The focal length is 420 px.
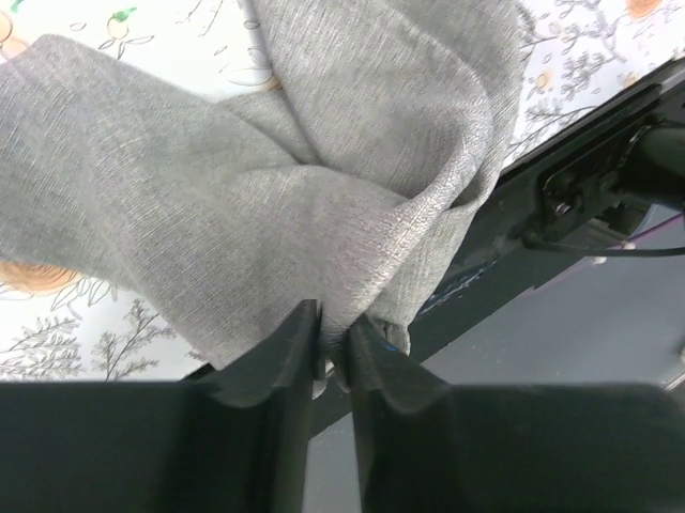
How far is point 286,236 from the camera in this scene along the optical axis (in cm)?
16.5

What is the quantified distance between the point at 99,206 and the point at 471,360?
34.2 centimetres

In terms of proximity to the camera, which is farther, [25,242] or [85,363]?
[85,363]

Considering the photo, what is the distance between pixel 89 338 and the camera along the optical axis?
0.23 m

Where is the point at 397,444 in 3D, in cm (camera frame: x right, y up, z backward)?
(0.8, -2.2, -5.1)

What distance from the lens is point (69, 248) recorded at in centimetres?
19.8

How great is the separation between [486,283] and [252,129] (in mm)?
239

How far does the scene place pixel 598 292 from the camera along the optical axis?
442 mm

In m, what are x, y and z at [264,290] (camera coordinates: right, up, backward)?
(-0.028, -0.012, -0.170)

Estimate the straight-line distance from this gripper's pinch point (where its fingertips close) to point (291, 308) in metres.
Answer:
0.02

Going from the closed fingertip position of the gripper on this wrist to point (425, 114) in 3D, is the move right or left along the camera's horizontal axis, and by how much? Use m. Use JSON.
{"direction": "right", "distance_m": 0.036}

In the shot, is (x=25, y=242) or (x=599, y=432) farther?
(x=25, y=242)

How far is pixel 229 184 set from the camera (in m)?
0.19

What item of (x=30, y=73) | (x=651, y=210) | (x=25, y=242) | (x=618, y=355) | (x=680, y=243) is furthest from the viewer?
(x=618, y=355)

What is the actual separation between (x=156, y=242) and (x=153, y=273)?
0.042 ft

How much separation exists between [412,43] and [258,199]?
8.7cm

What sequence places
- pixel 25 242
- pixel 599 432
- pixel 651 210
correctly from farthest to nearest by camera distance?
pixel 651 210 → pixel 25 242 → pixel 599 432

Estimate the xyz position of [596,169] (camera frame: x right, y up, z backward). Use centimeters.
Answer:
(21.2, 7.3, -33.5)

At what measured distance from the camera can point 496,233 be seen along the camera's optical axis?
0.33 meters

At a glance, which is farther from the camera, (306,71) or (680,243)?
(680,243)

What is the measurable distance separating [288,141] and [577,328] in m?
0.41

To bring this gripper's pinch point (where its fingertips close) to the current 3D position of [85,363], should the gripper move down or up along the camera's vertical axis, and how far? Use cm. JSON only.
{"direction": "down", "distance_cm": 4.1}

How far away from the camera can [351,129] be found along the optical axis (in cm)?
18.5

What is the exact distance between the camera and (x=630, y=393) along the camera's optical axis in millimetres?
33

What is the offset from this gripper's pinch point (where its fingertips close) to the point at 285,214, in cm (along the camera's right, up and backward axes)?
(-1.8, 3.6, -1.9)

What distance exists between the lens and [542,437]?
1.20 inches

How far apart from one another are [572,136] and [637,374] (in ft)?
1.52
